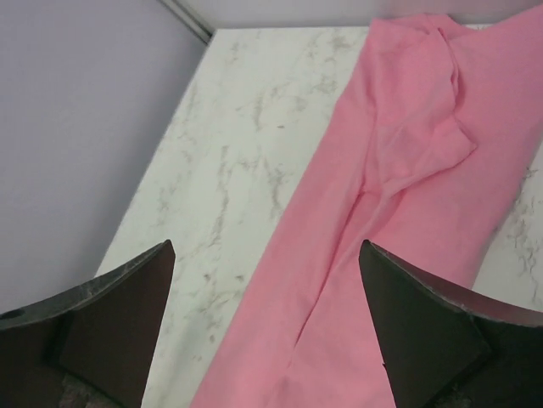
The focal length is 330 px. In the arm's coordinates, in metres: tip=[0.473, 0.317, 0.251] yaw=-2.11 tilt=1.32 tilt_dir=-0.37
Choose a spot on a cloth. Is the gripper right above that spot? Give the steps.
Cloth: pixel (416, 170)
Where the gripper would land: (398, 303)
Offset right in the image ≈ 0.043 m
Offset up in the image ≈ 0.131 m
Image right, in the arm's axes = (cos(yaw), sin(yaw)) = (cos(-2.11), sin(-2.11)) = (-0.513, -0.858)
Image up, in the arm's axes = (-sin(yaw), cos(yaw)) = (0.858, -0.513)
Move = offset right × image right + offset up × image up = 0.043 × (-0.513, -0.858) + 0.131 × (0.858, -0.513) = (0.090, -0.104) m
New position = tip + move = (0.473, 0.317) + (0.090, -0.104) = (0.563, 0.213) m
Distance to move = √(0.090² + (-0.104)²) = 0.138 m
Lined up (within 0.02 m)? 0.138 ≥ 0.02, so no
